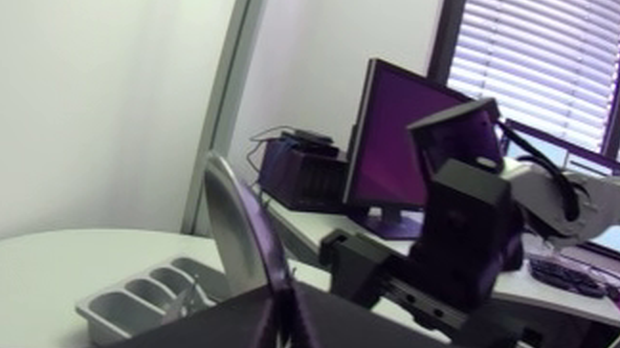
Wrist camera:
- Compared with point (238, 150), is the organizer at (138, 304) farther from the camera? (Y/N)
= N
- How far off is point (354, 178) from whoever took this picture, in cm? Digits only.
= 130.8
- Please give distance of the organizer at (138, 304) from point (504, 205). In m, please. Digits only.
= 0.514
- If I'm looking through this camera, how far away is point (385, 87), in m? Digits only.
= 1.294
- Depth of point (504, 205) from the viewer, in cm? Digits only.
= 22.5
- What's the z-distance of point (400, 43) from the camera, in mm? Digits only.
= 2133
